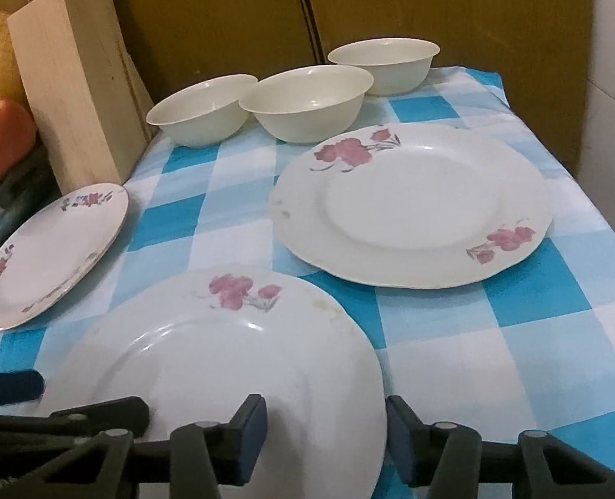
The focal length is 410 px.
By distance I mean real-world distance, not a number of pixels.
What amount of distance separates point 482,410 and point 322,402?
6.8cm

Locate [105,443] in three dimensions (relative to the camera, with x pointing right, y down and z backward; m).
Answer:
(-0.045, 0.041, -0.076)

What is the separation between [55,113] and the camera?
336 mm

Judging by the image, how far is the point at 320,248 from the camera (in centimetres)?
23.3

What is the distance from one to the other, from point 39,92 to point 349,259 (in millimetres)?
343

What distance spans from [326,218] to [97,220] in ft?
0.676

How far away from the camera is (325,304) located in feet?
0.581

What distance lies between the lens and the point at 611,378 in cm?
14.5

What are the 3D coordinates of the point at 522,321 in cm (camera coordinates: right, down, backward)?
(10.3, 3.2, -18.0)

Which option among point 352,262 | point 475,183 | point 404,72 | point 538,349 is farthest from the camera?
point 404,72

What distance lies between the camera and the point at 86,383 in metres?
0.190

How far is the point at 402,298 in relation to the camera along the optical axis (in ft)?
0.676

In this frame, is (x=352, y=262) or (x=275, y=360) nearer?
(x=275, y=360)

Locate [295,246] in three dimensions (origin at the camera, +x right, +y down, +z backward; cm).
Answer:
(-0.7, -0.2, -23.4)

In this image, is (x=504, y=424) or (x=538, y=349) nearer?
(x=504, y=424)

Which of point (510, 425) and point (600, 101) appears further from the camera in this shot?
point (600, 101)

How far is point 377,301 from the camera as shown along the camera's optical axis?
0.208 m

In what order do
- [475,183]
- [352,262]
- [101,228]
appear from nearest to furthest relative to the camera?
[352,262] < [475,183] < [101,228]

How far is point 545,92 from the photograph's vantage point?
1.554 ft

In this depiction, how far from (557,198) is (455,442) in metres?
0.224

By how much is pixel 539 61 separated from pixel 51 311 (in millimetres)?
601

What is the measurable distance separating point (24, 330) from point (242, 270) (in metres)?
0.190

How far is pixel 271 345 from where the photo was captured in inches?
6.84
